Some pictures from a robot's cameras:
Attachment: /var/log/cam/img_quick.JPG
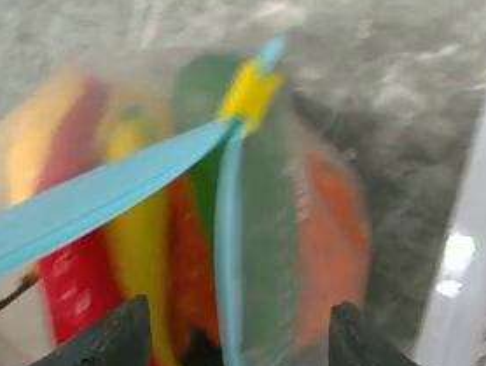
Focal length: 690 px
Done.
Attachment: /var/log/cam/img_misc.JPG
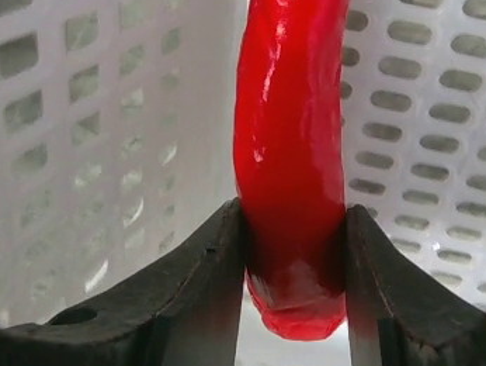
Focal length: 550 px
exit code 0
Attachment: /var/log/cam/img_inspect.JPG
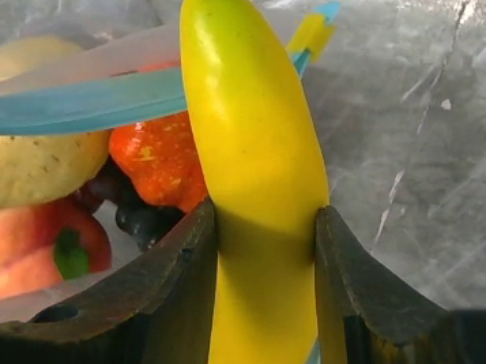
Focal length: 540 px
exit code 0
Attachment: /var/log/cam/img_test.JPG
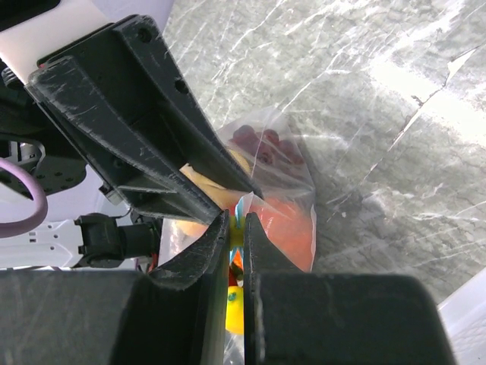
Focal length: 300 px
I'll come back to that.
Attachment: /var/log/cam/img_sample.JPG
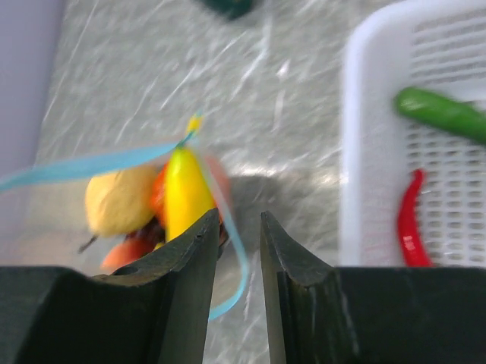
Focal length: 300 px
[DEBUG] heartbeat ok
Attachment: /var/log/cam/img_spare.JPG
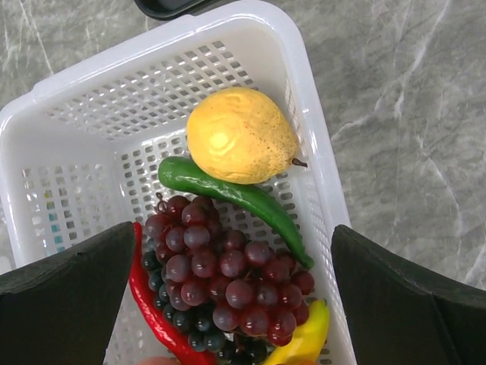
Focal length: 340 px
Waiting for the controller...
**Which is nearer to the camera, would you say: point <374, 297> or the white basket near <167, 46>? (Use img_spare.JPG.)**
Point <374, 297>

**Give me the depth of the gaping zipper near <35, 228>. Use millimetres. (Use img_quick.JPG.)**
154mm

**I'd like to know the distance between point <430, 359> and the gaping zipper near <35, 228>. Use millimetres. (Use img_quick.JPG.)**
113mm

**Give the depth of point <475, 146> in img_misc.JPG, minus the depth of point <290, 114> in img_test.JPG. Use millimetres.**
-218mm

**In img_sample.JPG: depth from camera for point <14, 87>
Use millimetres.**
577mm

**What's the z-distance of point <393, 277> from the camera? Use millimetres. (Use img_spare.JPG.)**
86mm

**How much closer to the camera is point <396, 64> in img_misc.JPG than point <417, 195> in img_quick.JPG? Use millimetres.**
170mm

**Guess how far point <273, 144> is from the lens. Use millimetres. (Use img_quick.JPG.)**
178mm

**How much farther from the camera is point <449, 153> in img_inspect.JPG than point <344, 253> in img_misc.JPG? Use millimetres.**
136mm

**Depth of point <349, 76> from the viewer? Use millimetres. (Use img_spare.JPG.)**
287mm

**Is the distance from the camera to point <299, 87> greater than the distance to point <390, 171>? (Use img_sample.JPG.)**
Yes

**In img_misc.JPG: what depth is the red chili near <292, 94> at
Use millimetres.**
110mm

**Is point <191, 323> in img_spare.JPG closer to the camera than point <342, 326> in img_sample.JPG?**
No

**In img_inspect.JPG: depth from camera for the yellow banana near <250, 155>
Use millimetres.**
130mm

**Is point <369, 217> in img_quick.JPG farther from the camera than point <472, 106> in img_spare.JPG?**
Yes

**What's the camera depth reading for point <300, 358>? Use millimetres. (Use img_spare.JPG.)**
269mm

